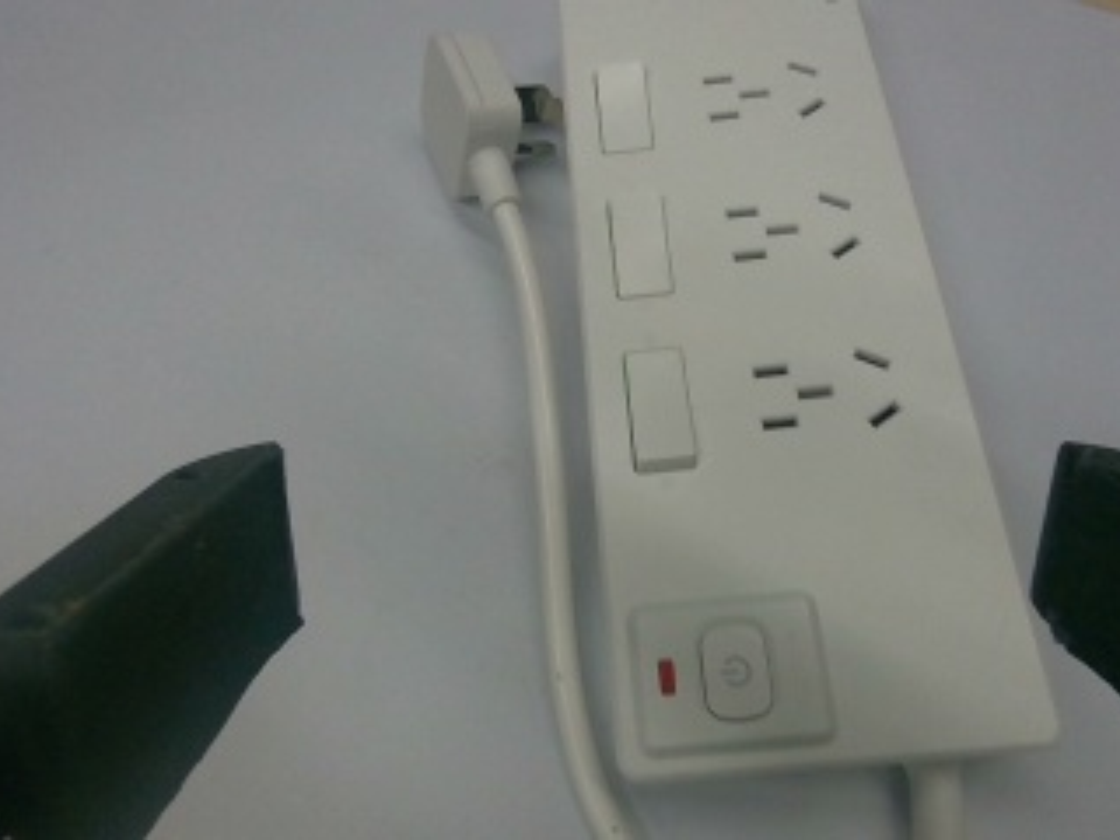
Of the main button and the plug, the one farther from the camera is the plug.
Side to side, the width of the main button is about 0.5 in.
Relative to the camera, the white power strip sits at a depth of 6.7 in.
